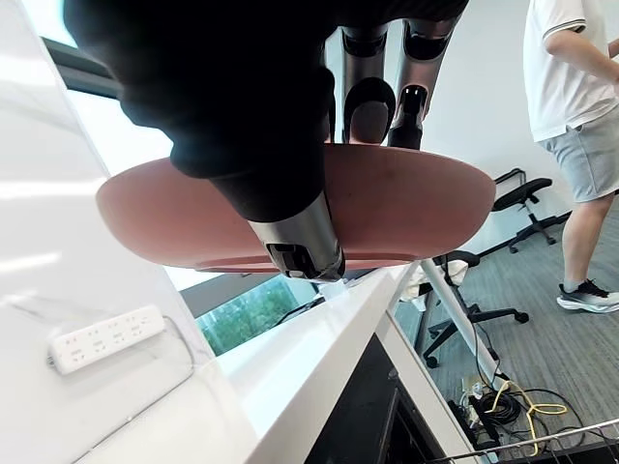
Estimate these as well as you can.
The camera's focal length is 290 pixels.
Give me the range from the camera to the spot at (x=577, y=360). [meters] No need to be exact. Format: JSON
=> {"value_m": 1.01}
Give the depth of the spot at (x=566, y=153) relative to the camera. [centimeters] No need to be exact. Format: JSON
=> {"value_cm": 105}
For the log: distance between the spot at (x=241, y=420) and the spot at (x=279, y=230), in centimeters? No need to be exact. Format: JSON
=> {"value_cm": 13}
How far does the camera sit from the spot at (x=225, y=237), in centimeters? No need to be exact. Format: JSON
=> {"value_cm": 10}
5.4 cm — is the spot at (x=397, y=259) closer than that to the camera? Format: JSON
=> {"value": false}
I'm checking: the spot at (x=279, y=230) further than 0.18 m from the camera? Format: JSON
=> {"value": false}
